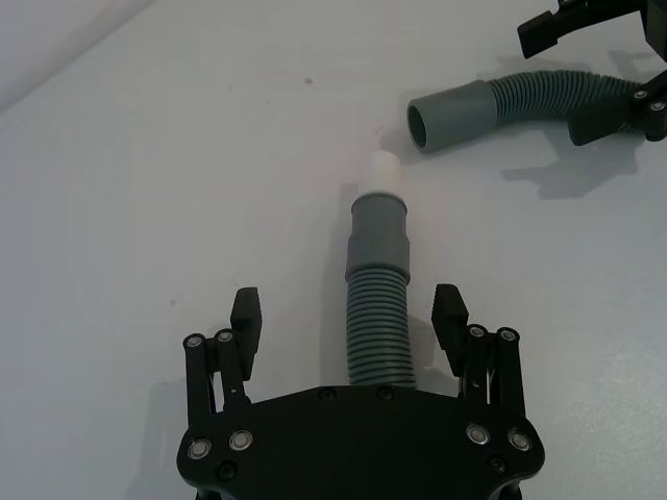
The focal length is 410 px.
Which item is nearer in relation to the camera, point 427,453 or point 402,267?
point 427,453

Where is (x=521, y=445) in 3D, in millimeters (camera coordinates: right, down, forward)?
(42, 43, 90)

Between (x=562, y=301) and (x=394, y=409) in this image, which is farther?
(x=562, y=301)

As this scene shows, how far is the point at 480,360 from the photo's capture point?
124 millimetres

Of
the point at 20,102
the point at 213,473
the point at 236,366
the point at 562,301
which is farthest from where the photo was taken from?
the point at 20,102

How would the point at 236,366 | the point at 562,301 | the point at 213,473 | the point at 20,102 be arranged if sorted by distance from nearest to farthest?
the point at 213,473
the point at 236,366
the point at 562,301
the point at 20,102

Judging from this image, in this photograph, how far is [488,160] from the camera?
0.691 ft

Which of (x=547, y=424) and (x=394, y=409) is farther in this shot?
(x=547, y=424)

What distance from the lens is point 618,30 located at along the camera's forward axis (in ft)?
0.932

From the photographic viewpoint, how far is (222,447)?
90 millimetres

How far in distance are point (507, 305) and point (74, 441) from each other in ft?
0.538

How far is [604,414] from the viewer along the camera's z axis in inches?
5.57

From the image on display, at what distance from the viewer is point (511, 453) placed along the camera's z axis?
0.289ft

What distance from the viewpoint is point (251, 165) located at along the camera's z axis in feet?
0.654

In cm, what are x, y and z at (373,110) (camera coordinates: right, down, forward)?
(2.3, -7.8, 22.7)

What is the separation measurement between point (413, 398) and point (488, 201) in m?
0.124

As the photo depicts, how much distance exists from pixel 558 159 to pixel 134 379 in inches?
8.86

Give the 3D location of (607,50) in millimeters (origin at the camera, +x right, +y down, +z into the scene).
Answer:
(182, -134, 270)

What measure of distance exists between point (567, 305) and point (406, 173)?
3.60 inches

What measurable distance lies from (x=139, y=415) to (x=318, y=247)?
0.298ft

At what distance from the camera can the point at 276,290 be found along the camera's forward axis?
0.164 m

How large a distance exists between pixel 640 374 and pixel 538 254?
5.8cm

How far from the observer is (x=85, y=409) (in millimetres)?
141
